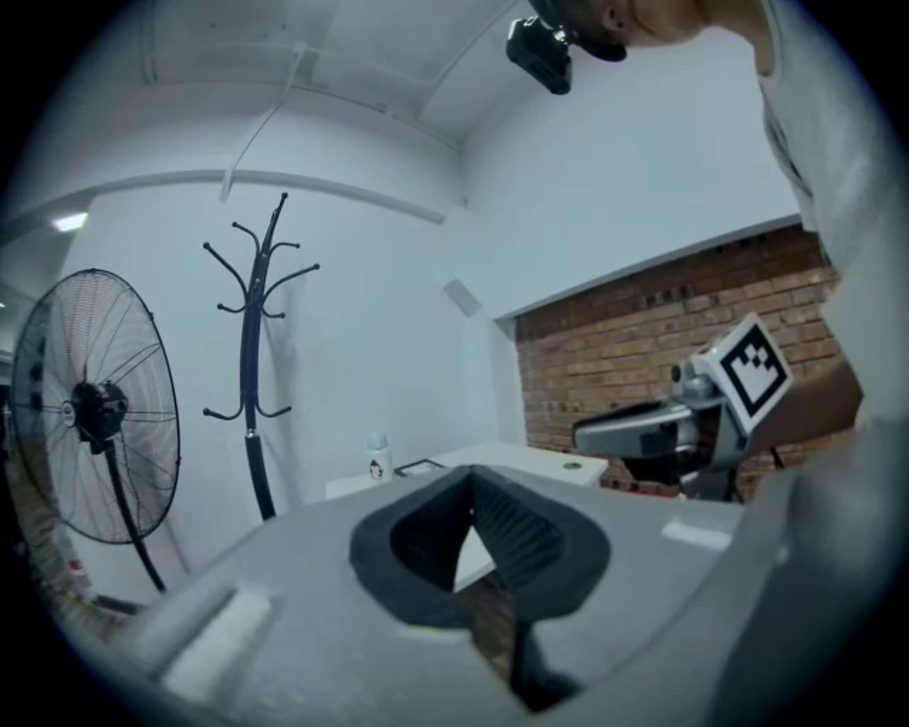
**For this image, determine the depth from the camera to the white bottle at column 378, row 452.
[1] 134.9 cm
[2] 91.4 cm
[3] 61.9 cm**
3

